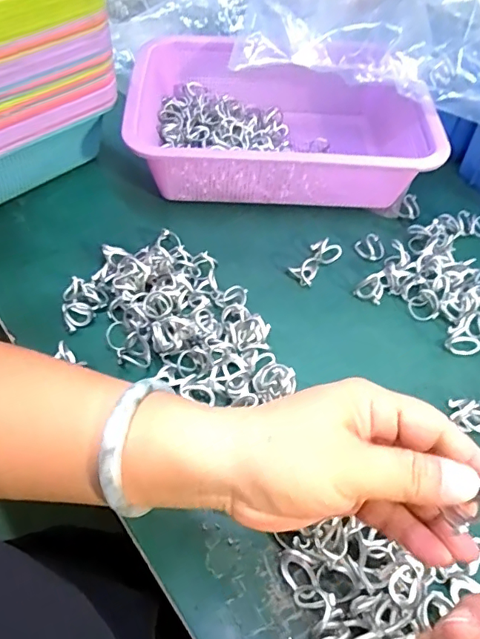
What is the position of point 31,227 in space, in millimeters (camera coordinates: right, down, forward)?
(-198, -87, 476)

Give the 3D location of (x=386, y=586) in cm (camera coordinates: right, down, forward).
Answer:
(8.3, 15.2, 28.3)

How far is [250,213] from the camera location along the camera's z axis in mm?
523

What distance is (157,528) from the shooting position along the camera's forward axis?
0.308 m

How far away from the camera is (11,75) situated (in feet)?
1.315

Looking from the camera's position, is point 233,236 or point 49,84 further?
point 233,236

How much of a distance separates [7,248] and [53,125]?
119mm

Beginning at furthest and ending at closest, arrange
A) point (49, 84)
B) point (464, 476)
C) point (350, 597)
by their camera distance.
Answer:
point (49, 84), point (350, 597), point (464, 476)

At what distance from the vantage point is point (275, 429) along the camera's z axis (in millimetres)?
214

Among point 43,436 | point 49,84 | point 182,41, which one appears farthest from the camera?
point 182,41

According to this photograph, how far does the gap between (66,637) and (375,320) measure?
33.8 cm

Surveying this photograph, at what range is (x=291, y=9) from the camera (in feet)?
1.840

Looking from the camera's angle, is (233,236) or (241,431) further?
(233,236)

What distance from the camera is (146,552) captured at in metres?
0.300

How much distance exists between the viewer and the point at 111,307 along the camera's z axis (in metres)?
0.416

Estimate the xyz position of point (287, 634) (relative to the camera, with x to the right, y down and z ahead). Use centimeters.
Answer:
(2.7, 17.7, 27.9)

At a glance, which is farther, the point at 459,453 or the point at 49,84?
the point at 49,84

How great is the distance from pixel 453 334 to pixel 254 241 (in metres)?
0.201

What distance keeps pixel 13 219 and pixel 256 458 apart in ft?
1.263

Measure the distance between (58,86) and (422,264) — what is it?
36.1 cm

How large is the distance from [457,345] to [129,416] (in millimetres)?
300

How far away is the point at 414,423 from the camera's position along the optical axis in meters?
0.225

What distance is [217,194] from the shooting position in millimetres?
515
